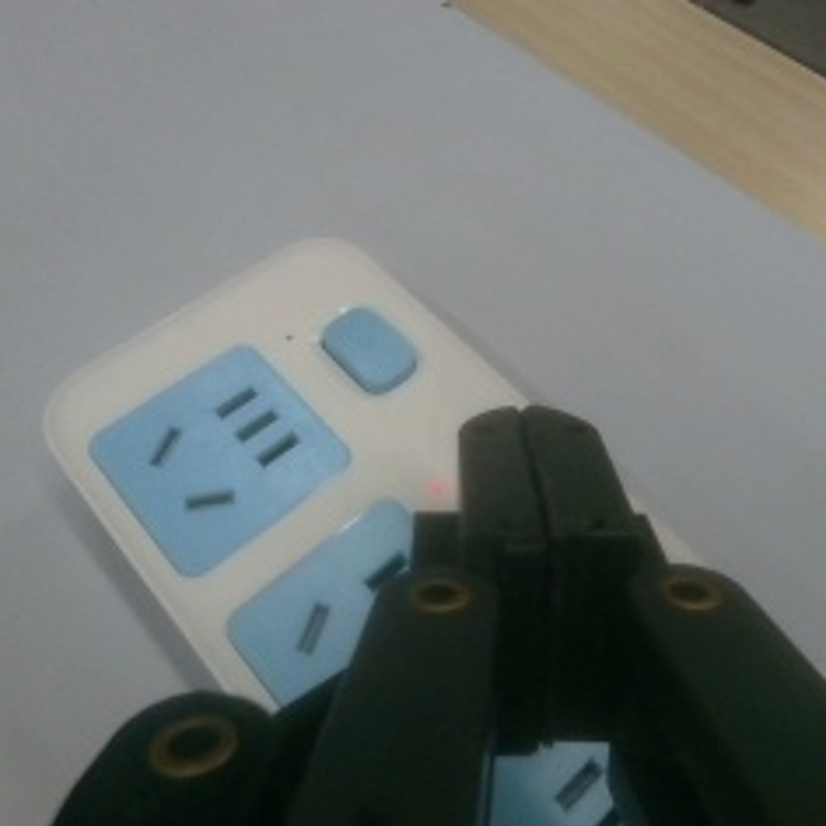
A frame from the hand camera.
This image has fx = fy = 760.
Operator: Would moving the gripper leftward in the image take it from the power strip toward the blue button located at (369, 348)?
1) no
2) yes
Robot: 1
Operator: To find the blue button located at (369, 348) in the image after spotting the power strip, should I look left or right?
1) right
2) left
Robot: 1
